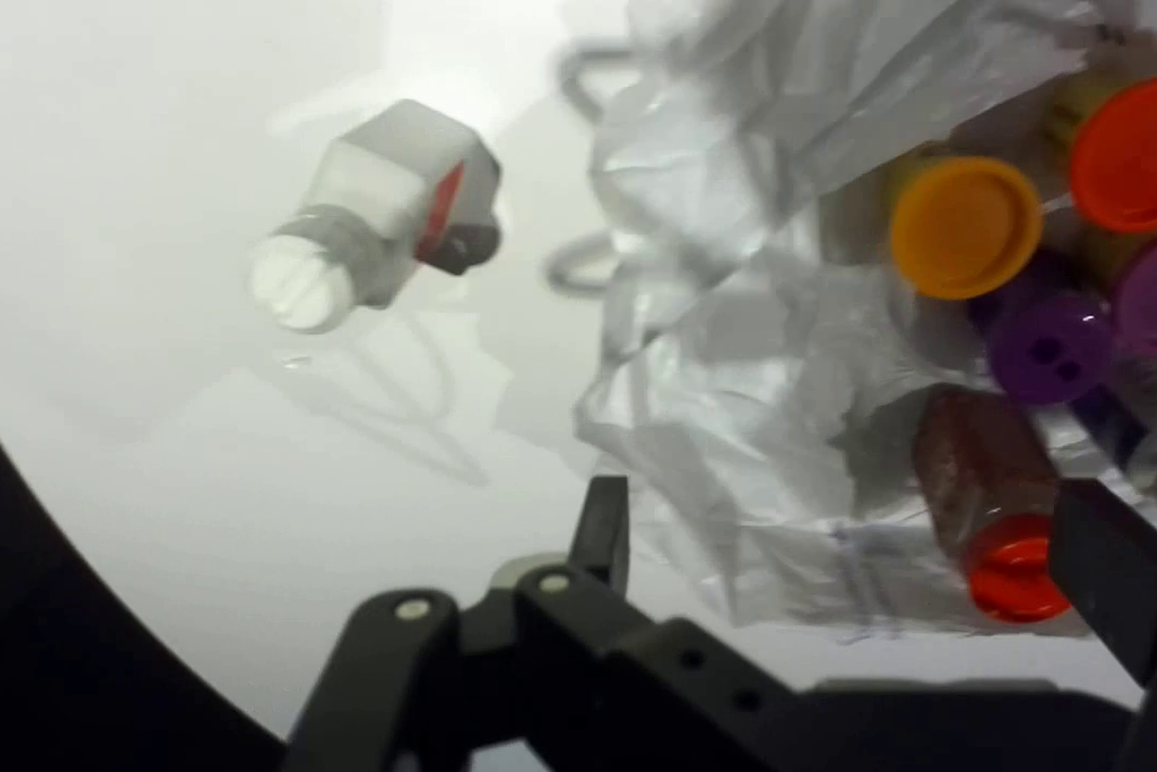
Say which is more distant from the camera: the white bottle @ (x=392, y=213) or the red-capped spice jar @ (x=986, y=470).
The red-capped spice jar.
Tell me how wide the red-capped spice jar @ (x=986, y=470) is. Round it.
5 centimeters.
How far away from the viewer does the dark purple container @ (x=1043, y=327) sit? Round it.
30 centimeters.
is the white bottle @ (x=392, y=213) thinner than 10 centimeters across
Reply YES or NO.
YES.
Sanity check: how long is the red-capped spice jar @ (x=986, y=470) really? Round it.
11 centimeters.
